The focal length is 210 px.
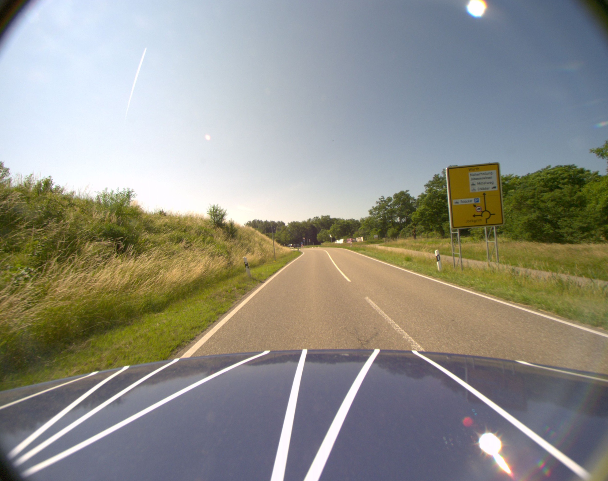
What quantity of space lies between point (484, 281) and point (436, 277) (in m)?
1.42

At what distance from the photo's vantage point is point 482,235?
24916 millimetres

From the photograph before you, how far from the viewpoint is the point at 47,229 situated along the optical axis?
257 inches

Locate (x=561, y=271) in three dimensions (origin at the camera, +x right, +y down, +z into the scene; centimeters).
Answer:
(1475, 164, 1229)

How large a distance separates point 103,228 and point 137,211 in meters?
2.71

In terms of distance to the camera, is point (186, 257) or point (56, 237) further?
point (186, 257)

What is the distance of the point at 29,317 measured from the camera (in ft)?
10.1

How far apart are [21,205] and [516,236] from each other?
3477 cm

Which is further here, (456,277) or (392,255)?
(392,255)

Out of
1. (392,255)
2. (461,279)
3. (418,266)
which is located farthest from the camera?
(392,255)

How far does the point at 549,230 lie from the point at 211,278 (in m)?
28.4

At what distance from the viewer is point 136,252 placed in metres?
8.42

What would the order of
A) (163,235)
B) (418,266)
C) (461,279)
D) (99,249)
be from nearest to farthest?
(99,249) → (461,279) → (418,266) → (163,235)

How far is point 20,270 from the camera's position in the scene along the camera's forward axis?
4.83 metres

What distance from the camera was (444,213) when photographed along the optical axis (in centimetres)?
4693

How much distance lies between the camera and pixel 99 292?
4.34 m

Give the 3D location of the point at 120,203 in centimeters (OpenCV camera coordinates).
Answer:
(-869, -183, 1003)

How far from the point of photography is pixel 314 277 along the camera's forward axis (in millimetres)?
9540

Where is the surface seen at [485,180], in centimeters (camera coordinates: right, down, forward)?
(827, -284, 980)

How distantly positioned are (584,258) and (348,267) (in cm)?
1344

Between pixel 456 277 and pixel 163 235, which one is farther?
pixel 163 235

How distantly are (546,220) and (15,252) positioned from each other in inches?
1440

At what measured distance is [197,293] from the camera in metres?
7.28
